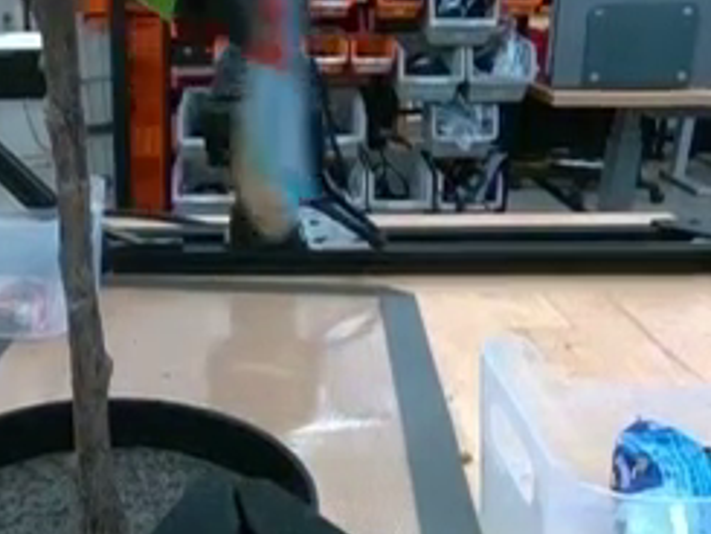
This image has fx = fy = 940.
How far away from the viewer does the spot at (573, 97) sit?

~2.287 meters

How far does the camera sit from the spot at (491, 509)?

~0.405 meters

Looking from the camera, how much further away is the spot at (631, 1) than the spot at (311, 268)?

~1.491 meters

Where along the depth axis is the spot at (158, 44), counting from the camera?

~2.384 meters

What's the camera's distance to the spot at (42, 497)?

~0.262 meters

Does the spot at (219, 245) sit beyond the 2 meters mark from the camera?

no

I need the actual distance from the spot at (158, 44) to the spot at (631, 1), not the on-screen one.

~1.074 meters

